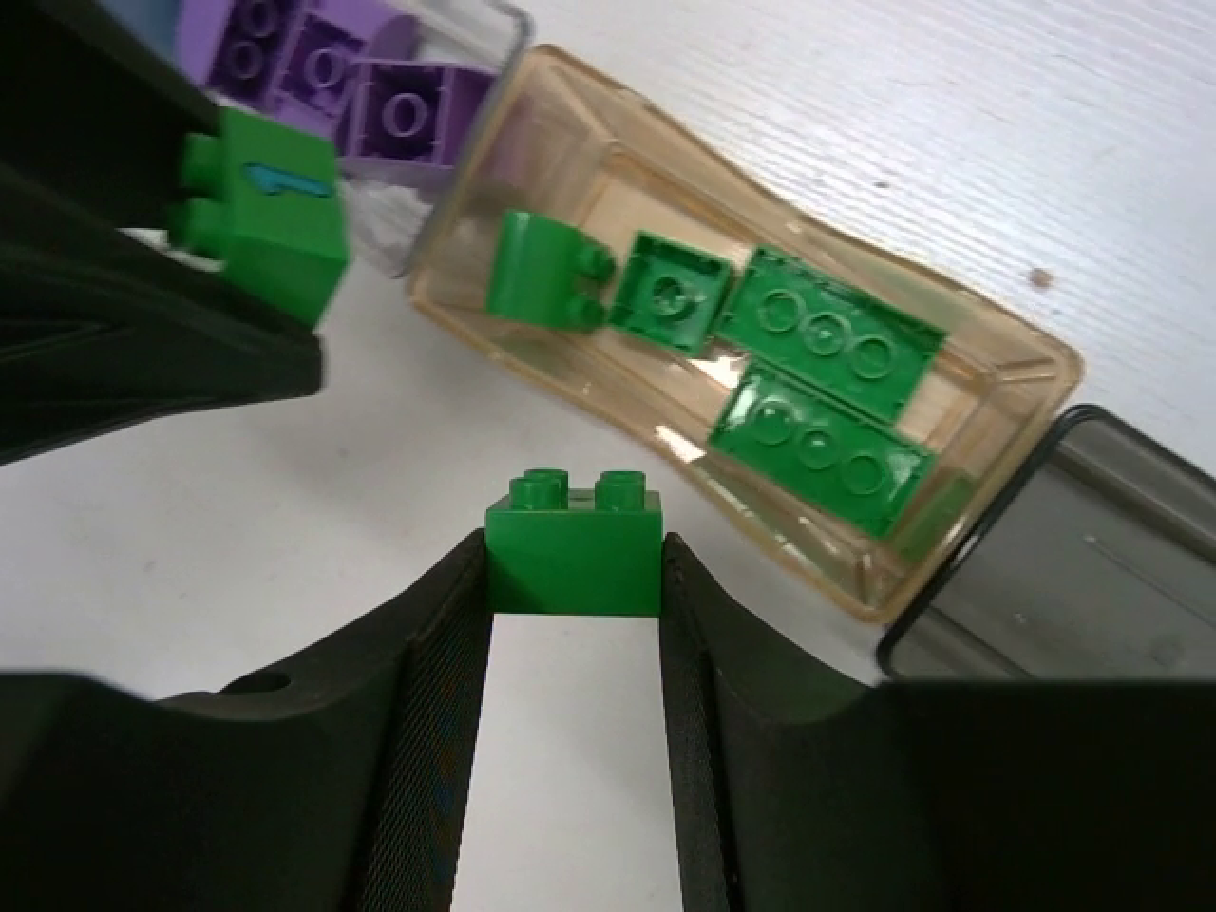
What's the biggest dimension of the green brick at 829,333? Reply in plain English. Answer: 6 cm, roughly.
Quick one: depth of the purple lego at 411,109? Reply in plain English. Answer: It's roughly 24 cm from the lens.
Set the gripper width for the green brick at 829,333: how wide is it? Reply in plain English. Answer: That'd be about 3 cm.
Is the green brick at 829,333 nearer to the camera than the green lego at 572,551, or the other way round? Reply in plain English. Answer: The green lego, it seems.
